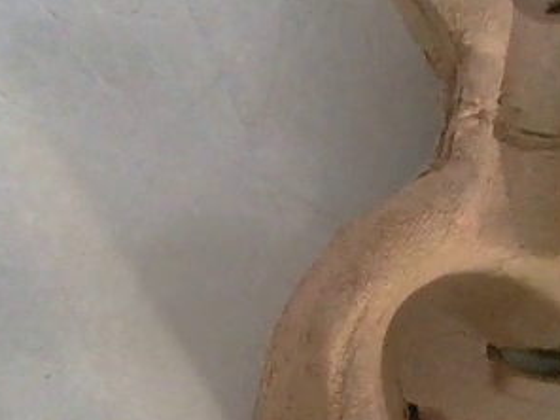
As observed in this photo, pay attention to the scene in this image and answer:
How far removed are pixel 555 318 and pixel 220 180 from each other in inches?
2.49

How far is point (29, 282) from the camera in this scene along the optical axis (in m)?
0.134

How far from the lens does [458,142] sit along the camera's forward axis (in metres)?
0.102

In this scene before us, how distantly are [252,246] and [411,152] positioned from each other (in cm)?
3.5

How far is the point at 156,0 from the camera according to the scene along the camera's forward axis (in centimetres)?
14.0

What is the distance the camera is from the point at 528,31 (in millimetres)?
104

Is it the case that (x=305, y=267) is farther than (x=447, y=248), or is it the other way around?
(x=305, y=267)

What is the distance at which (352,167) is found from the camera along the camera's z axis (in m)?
0.142

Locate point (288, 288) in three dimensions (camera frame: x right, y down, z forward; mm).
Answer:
(2, 15, 139)

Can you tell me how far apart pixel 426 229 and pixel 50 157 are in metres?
0.074

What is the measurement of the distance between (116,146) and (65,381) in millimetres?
44

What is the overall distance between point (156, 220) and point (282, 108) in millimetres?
31

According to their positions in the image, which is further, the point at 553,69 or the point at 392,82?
the point at 392,82

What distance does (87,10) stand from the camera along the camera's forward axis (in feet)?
0.456

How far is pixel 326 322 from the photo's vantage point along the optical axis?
88 mm

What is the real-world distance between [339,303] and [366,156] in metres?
0.059

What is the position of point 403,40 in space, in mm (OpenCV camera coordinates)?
(23, -32, 145)

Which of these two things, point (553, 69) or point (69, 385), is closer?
point (553, 69)

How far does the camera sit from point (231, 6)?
14.2cm

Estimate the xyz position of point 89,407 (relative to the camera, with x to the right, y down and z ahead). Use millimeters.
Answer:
(-35, 36, 133)

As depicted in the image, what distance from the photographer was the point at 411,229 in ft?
0.308
